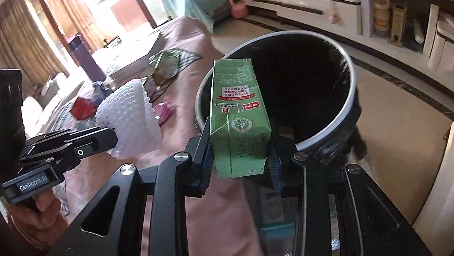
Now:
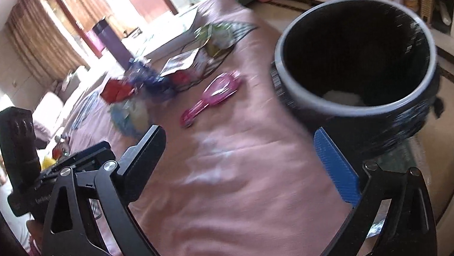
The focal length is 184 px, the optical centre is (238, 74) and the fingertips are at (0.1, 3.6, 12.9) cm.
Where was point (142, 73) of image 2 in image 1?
[101, 96]
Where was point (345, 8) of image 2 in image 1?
[279, 42]
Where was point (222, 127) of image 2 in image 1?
[154, 148]
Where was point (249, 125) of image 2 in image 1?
[170, 149]
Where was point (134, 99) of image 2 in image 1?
[94, 118]
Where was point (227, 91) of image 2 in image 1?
[159, 119]
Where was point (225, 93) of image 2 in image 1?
[158, 121]
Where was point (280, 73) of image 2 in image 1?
[196, 109]
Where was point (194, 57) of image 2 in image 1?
[143, 84]
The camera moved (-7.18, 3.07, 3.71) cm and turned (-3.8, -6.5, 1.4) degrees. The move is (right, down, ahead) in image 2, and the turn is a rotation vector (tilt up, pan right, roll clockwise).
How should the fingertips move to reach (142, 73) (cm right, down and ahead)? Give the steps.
Same point in image 1: (101, 96)
Lens distortion: too large to triangulate
Estimated depth ≈ 27.7 cm
Right of the camera ≈ -16.1 cm
Down from the camera ≈ -0.2 cm
From the fingertips = (right, down, depth) − fingertips = (-16.1, -0.2, 27.7) − (0.1, 3.6, 12.9) = (-16.2, -3.8, 14.8) cm
If I closed now, would that point be between the fingertips? no
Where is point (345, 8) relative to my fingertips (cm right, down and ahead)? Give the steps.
Same point in image 1: (279, 42)
Lens distortion: too large to triangulate
Estimated depth ≈ 23.8 cm
Right of the camera ≈ 16.6 cm
Down from the camera ≈ -10.3 cm
From the fingertips = (right, down, depth) − fingertips = (16.6, -10.3, 23.8) − (0.1, 3.6, 12.9) = (16.5, -13.9, 10.9) cm
If I closed now, would that point be between the fingertips? no
